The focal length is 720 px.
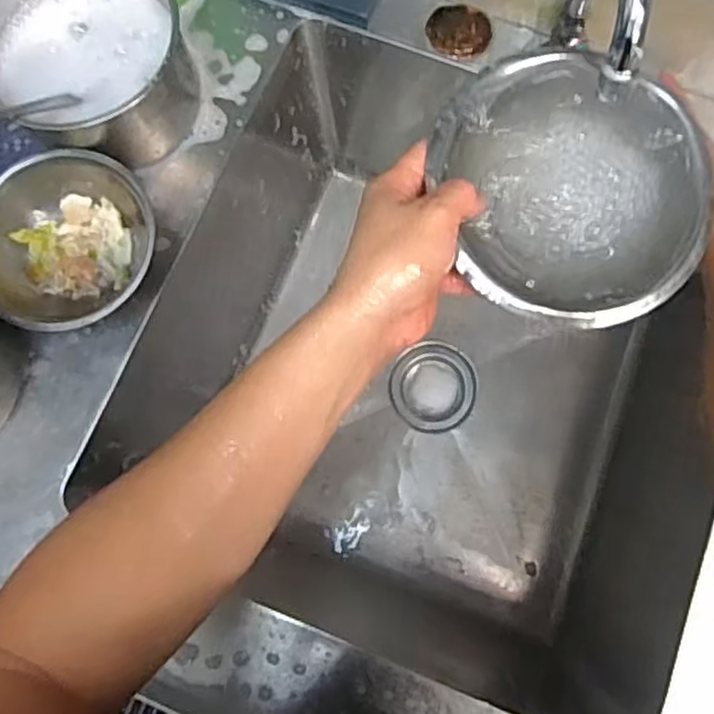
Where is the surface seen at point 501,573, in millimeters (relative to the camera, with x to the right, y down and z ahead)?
(188, 277, 950)

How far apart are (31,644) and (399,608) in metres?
0.652

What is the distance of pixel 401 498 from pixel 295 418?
0.612m

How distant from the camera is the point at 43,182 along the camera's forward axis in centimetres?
62.7

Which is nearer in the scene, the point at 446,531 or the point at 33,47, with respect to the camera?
the point at 33,47

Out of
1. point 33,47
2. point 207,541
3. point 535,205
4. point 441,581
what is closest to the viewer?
point 207,541

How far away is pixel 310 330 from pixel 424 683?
0.349 meters

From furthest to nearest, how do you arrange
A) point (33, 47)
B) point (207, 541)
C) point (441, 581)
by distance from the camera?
point (441, 581) > point (33, 47) > point (207, 541)

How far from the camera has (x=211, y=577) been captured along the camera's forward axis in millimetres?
385

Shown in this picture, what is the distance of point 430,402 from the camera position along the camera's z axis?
1.021 metres

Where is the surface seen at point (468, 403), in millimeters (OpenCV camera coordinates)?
(155, 63, 992)

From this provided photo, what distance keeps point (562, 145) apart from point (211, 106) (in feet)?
1.273

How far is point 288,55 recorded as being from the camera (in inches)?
27.78

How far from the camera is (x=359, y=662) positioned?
1.992 feet

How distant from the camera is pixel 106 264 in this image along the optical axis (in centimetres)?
64.7

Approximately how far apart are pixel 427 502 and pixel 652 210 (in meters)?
0.617

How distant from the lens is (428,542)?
0.956 m

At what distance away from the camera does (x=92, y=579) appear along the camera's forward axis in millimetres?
362

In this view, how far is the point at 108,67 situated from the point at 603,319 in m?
0.483

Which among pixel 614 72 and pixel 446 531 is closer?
pixel 614 72

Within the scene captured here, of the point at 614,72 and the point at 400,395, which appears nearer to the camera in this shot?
the point at 614,72

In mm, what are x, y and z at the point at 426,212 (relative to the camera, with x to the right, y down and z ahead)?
(38, -78, 379)

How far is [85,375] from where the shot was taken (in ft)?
2.129
